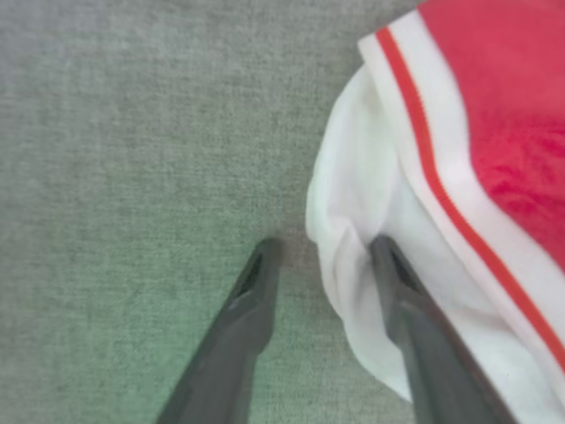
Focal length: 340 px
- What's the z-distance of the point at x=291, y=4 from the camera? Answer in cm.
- 8.9 cm
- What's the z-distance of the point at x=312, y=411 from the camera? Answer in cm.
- 11.5 cm
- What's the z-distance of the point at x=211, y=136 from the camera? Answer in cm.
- 9.6 cm
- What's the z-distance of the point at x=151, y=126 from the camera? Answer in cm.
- 9.6 cm
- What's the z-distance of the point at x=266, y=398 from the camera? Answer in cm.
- 11.4 cm
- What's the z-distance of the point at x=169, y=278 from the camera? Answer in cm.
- 10.5 cm
